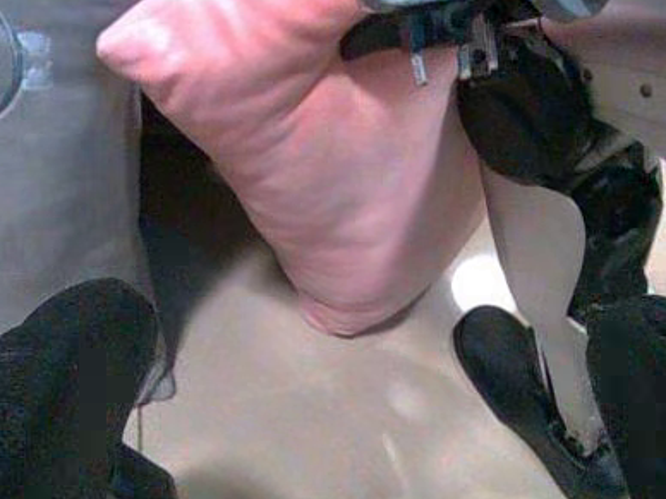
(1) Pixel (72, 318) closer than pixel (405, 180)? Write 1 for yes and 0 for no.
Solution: 1
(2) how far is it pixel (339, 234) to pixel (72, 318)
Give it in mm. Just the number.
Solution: 406
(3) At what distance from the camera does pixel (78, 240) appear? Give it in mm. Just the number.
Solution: 432
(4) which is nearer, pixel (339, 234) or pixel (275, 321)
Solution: pixel (339, 234)
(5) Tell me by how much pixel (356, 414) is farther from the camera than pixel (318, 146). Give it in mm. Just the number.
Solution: 262
